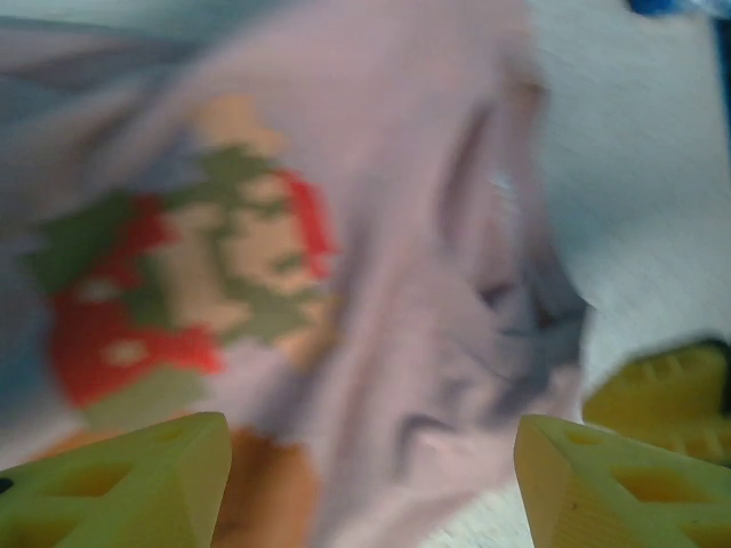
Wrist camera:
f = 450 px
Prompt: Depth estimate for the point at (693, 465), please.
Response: I'd estimate 6.8 centimetres.

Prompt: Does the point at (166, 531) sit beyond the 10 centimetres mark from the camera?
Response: Nope

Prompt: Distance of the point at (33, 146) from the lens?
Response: Roughly 14.3 centimetres.

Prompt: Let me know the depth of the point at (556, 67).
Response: 32.0 centimetres.

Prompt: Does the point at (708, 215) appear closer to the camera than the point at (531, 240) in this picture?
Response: Nope

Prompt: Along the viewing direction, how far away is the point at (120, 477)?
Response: It's about 7.1 centimetres away.

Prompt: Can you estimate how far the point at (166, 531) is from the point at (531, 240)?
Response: About 25.7 centimetres, straight-line.

